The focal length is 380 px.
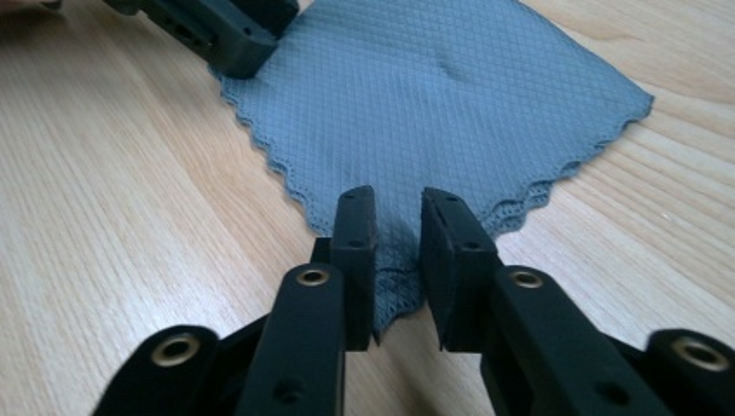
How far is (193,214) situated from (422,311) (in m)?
0.081

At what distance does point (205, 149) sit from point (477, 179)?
97 millimetres

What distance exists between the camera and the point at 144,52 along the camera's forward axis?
0.168 meters

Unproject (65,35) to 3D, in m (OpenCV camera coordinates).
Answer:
(-0.143, -0.082, 0.177)

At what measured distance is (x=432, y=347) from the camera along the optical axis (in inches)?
3.94

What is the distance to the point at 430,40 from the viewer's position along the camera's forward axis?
0.152 metres

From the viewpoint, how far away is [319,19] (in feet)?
0.529

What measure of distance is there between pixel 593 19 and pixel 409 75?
0.089 m

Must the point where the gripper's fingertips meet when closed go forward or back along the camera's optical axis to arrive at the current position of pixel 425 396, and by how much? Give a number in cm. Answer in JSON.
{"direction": "back", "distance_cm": 1.8}

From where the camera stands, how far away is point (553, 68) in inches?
5.61

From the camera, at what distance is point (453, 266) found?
0.231 feet

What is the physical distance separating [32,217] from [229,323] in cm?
8.3

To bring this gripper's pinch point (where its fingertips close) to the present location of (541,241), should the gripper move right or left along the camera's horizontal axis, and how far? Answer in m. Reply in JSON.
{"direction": "right", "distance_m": 0.044}

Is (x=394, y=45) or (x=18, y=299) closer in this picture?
(x=18, y=299)

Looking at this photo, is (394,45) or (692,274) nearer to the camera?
(692,274)

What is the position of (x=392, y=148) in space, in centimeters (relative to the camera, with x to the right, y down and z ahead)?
(0.9, -2.0, 12.5)

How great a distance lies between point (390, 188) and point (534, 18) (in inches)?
3.98

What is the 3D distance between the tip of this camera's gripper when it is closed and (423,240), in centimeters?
2.1

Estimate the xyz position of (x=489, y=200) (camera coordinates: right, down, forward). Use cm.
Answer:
(3.9, -0.2, 12.0)

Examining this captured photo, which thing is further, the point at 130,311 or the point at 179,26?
the point at 179,26

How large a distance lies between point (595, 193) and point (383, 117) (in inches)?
2.98

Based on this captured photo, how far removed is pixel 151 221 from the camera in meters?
0.124

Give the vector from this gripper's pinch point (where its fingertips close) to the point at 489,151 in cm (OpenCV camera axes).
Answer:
(3.3, -2.6, 1.6)

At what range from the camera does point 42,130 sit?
0.147 metres

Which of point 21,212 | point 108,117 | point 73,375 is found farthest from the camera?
point 108,117

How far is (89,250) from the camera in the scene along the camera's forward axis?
0.120m

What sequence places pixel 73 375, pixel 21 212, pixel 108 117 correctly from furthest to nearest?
pixel 108 117 → pixel 21 212 → pixel 73 375
